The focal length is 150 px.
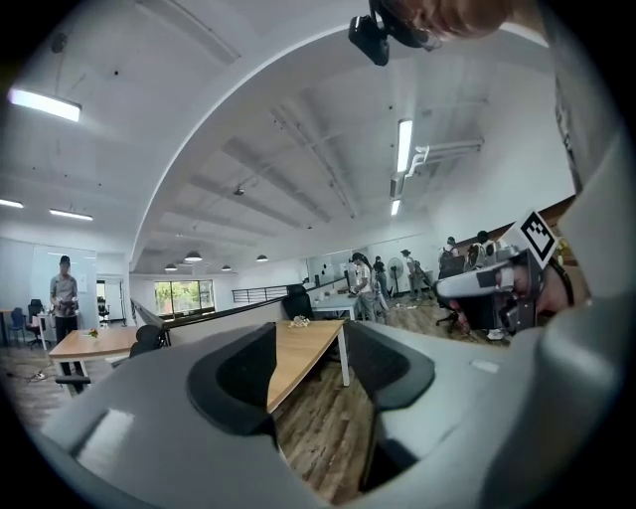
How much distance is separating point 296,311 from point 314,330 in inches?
29.98

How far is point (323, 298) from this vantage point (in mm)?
2758

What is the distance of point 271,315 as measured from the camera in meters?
1.657

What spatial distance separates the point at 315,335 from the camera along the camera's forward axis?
3.618 feet

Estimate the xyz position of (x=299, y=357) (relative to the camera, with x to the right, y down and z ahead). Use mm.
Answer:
(-92, 627, 782)

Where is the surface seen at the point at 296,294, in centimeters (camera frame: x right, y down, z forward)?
(-26.0, 59.8, 204.6)

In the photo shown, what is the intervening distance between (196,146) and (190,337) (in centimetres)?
140.5

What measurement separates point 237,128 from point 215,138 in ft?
0.597

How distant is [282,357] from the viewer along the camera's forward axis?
0.785m

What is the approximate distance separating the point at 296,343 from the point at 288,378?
1.272 feet

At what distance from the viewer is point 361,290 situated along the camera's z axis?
8.346 feet

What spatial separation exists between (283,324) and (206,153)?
1.681 meters

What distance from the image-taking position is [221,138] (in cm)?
79.2

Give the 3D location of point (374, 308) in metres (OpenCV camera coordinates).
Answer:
(1.121, 1.077, 2.644)

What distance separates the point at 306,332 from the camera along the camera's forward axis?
1184mm

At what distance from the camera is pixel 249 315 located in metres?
1.387

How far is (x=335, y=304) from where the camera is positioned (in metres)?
2.229
